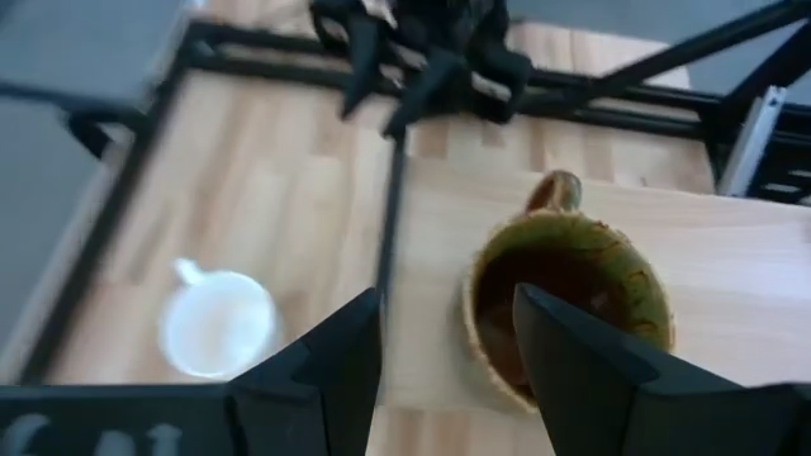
Would a robot that picked up the yellow-lined mug at (555,251) and carried it to the handle at (190,272) need to move it farther from the camera or closer to the camera?
farther

Quick one: in the image, is the yellow-lined mug at (555,251) right of the small white mug at (221,323) or left of it?
right

In the image, does the yellow-lined mug at (555,251) appear up or down from the small white mug at (221,323)?
up

Assess: does a 400 mm forward motion of the gripper take the fingertips past the small white mug at (221,323)?
yes

To end up at the yellow-lined mug at (555,251), should the handle at (190,272) be nudged left or right?
right

